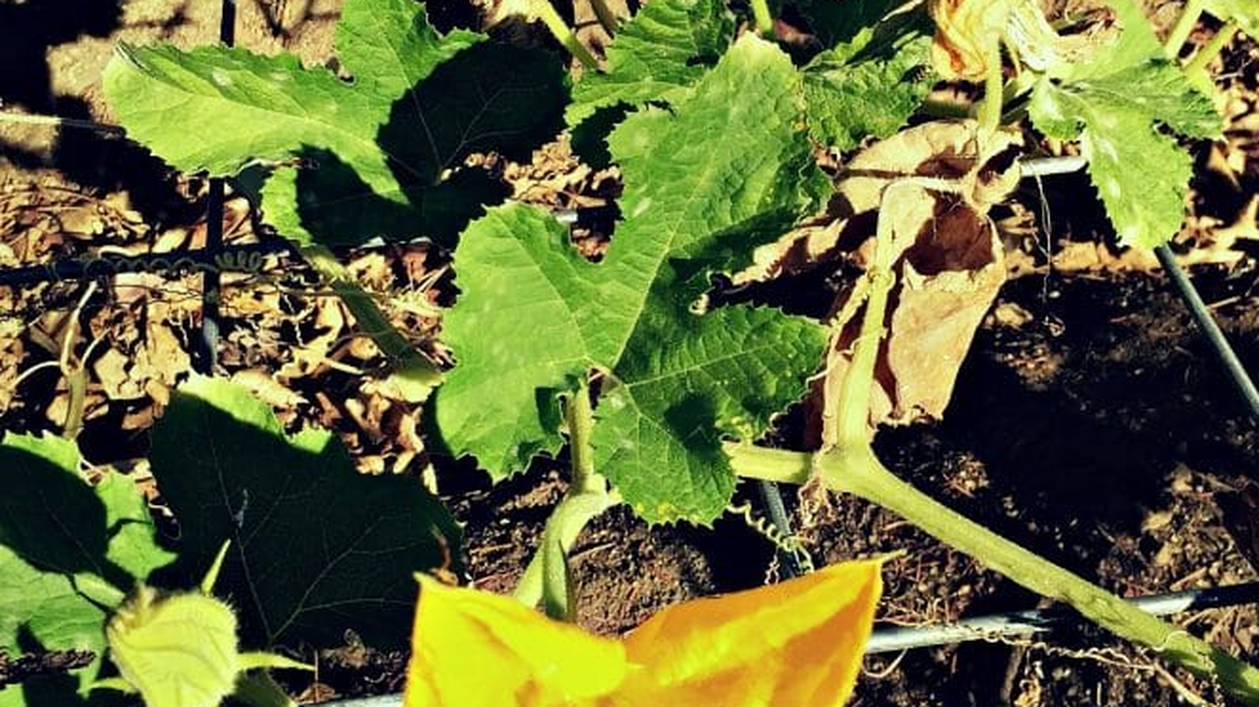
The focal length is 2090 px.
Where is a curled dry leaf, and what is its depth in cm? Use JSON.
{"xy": [923, 253], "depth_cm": 72.7}
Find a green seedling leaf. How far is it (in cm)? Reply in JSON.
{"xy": [643, 299], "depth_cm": 60.2}
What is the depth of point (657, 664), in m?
0.50
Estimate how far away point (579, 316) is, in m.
0.60
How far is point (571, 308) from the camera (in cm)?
59.7
